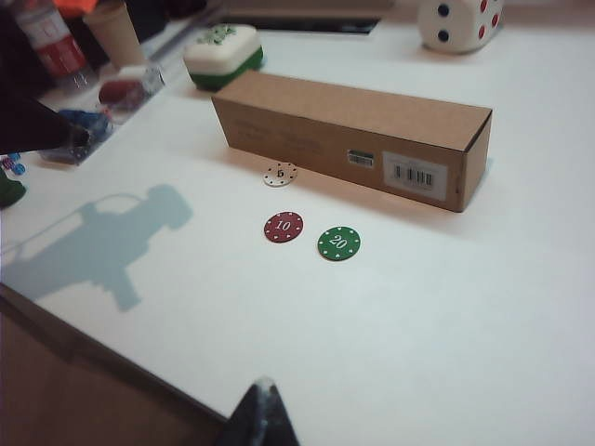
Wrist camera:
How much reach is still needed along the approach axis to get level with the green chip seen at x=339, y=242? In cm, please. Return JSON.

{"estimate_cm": 25.2}

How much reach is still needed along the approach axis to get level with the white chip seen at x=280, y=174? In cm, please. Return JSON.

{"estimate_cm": 36.1}

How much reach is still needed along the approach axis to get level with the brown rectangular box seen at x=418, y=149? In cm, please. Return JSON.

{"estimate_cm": 27.4}

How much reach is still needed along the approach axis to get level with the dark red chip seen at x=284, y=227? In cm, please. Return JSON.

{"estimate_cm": 28.2}

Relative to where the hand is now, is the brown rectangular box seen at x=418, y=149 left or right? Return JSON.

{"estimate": "right"}

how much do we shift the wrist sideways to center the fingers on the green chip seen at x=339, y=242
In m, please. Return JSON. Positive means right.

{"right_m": 0.037}

